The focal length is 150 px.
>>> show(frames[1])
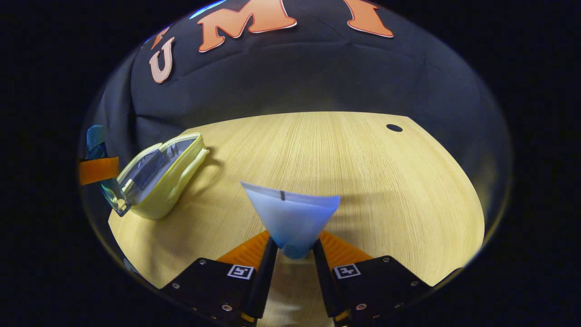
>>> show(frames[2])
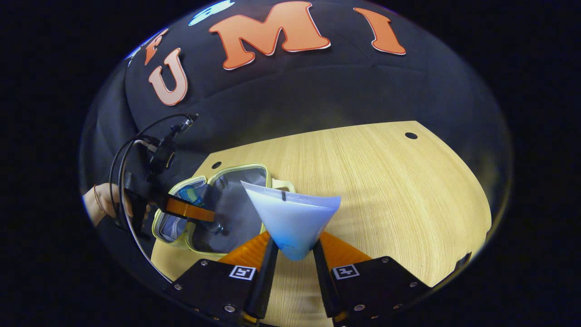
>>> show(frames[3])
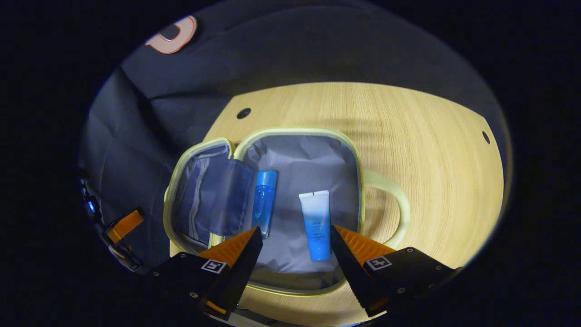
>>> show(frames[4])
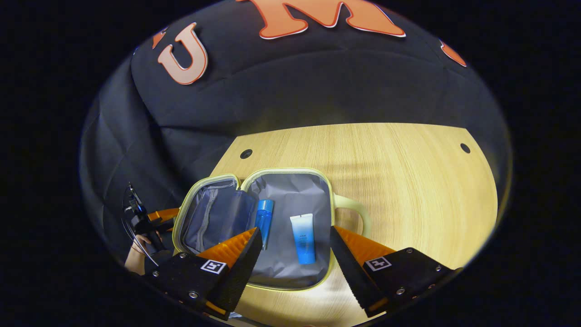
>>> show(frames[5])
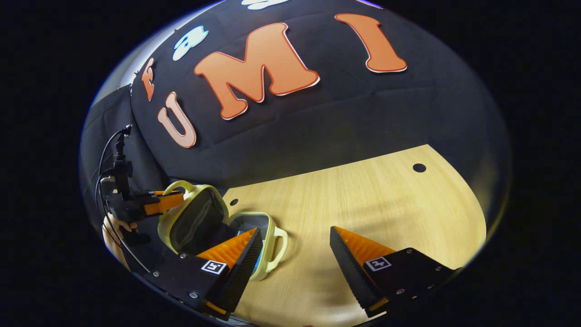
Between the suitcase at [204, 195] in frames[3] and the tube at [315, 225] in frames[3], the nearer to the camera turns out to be the tube.
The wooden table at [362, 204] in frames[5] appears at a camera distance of 15.7 inches.
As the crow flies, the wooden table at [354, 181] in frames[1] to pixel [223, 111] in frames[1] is 23.9 inches.
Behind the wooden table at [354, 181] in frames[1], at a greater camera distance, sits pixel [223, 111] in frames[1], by 12.6 inches.
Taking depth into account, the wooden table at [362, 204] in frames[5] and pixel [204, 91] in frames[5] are 27.5 inches apart.
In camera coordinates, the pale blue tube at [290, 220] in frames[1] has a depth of 3.3 inches.
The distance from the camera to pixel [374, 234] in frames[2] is 9.3 inches.
